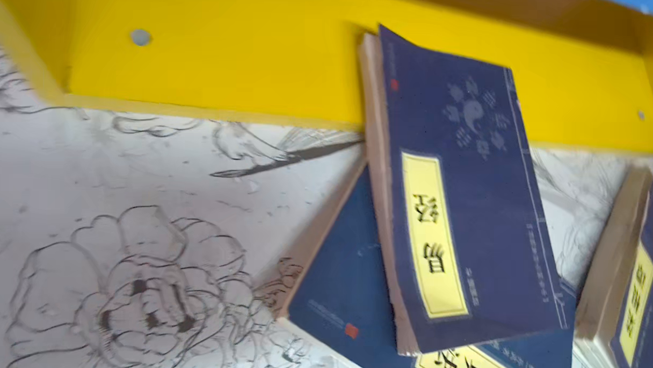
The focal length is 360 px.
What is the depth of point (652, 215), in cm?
31.6
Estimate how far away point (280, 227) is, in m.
0.210
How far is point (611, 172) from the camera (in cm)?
33.9
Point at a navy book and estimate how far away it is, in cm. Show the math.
Position in the image: (461, 219)
Opposite edges: (436, 52), (483, 342)
Apparent size = √((483 - 436)² + (342 - 52)²) = 294 px
Real size ≈ 18.4 cm
Depth = focal length · real size / apparent size = 360 · 18.4 / 294 = 22.5 cm
